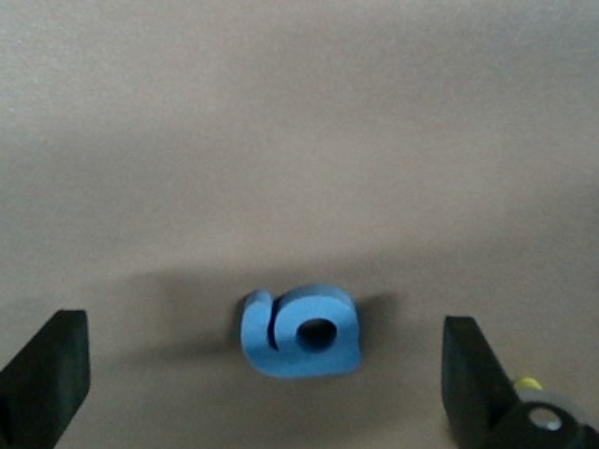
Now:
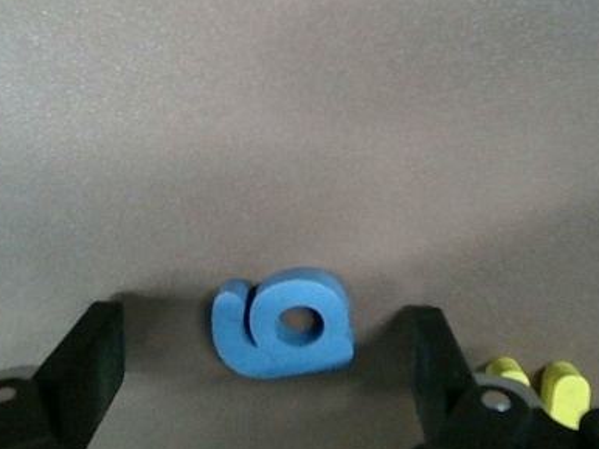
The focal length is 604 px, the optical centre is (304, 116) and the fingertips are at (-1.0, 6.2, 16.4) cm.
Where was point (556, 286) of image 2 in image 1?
[530, 315]
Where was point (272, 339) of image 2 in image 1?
[292, 345]
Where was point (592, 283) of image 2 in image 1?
[559, 315]
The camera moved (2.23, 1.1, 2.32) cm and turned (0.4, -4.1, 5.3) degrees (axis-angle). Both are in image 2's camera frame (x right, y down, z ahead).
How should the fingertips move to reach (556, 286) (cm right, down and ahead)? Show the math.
Match in image 1: (530, 315)
Lens distortion: small
Corrected for the turn = (530, 315) rotated by (-0.4, 4.1, -5.3) degrees = (600, 301)
Shift in x = 600 − 556 = 44 px
Pixels from centre = 600 − 304 = 296 px
Depth = (focal length × move right − pixels from centre × move ahead) ÷ shift = (604 × 2.23 − 296 × 2.32) ÷ 44 = (1346.92 − 686.72) ÷ 44 = 660.2 ÷ 44 = 15.0 cm
Right of the camera = (x − centre x) × depth ÷ focal length = (556 − 304) × 15.0 ÷ 604 = 6.3 cm
Down from the camera = (y − centre y) × depth ÷ focal length = (286 − 116) × 15.0 ÷ 604 = 4.2 cm
Offset = (right, down, depth) − fingertips = (6.3, 4.2, 15.0) − (-1.0, 6.2, 16.4) = (7.3, -2.0, -1.4) cm
Between the fingers? no
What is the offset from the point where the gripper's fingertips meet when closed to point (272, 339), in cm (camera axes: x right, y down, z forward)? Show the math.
Match in image 1: (292, 345)
Lens distortion: small
Corrected for the turn = (292, 345) rotated by (-0.4, 4.1, -5.3) degrees = (357, 349)
Shift in x = 357 − 272 = 85 px
Pixels from centre = 357 − 304 = 53 px
Depth = (focal length × move right − pixels from centre × move ahead) ÷ shift = (604 × 2.23 − 53 × 2.32) ÷ 85 = (1346.92 − 122.96) ÷ 85 = 1223.96 ÷ 85 = 14.4 cm
Right of the camera = (x − centre x) × depth ÷ focal length = (272 − 304) × 14.4 ÷ 604 = -0.8 cm
Down from the camera = (y − centre y) × depth ÷ focal length = (339 − 116) × 14.4 ÷ 604 = 5.3 cm
Offset = (right, down, depth) − fingertips = (-0.8, 5.3, 14.4) − (-1.0, 6.2, 16.4) = (0.2, -0.9, -2.0) cm
Between the fingers? maybe
